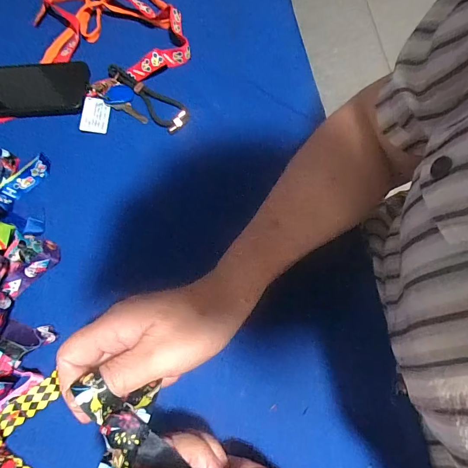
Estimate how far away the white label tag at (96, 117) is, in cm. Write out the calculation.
Opposite edges: (98, 98), (92, 133)
Actual span ≈ 4.3 cm
Span in pixels = √((98 - 92)² + (133 - 98)²) = 36 px
Focal length ≈ 340 px
Depth = focal length × actual span / span in pixels = 340 × 4.3 / 36 = 40.6 cm
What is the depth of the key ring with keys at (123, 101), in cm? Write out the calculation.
Opposite edges: (100, 81), (181, 128)
Actual span ≈ 11.4 cm
Span in pixels = √((181 - 100)² + (128 - 81)²) = 94 px
Depth = focal length × actual span / span in pixels = 340 × 11.4 / 94 = 41.2 cm
